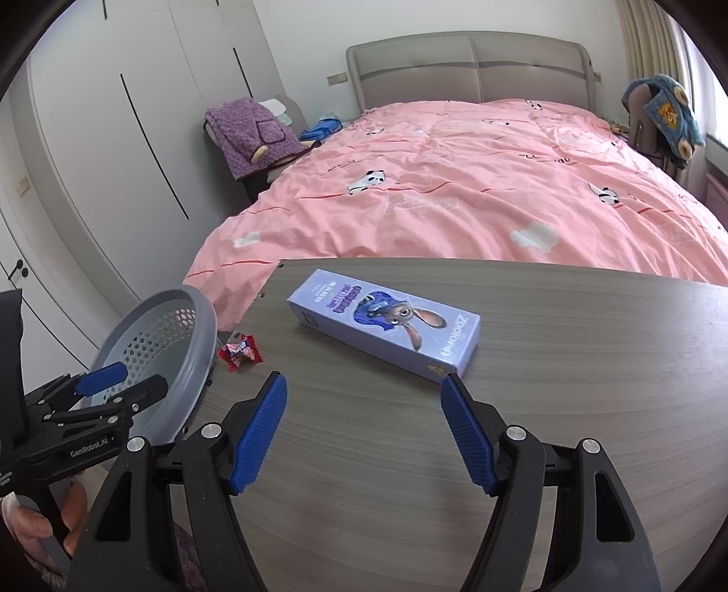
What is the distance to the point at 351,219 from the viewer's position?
528mm

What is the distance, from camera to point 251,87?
4.956ft

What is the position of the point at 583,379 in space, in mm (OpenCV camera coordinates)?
(154, 52, 148)

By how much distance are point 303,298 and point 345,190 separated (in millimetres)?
485

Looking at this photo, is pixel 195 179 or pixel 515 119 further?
pixel 195 179

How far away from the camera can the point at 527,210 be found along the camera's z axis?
388 mm

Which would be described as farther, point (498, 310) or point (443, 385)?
point (498, 310)

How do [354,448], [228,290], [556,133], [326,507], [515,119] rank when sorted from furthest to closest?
[515,119] > [556,133] > [228,290] > [354,448] > [326,507]

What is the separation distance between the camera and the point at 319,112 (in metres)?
2.002

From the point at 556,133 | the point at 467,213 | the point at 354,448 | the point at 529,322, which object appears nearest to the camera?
the point at 354,448

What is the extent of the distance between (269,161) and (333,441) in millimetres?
1483

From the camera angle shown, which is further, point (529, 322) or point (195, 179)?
point (195, 179)

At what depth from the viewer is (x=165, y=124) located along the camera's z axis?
0.965 meters

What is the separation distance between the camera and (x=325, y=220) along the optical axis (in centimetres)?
54.0

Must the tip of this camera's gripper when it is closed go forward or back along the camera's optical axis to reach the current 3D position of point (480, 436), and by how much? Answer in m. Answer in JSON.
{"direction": "back", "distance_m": 0.057}

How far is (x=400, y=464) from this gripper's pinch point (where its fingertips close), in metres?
0.069

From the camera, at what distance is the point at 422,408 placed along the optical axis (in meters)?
0.174

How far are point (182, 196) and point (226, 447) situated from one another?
1591 millimetres

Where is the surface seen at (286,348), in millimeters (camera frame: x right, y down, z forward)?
(-69, 38, 239)

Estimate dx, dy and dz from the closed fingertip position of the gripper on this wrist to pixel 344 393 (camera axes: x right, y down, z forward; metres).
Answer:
(-0.015, 0.027, 0.067)

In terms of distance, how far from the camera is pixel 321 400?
0.197 metres

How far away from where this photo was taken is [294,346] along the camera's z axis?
239mm

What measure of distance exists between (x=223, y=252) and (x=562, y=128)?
1.382 metres

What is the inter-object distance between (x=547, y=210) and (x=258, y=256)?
0.529 m

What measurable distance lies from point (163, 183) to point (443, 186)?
1.364 m

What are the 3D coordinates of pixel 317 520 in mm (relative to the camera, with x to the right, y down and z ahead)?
(-29, 135, 135)

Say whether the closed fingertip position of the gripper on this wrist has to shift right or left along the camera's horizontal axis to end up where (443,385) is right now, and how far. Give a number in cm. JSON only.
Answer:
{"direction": "right", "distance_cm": 3.2}
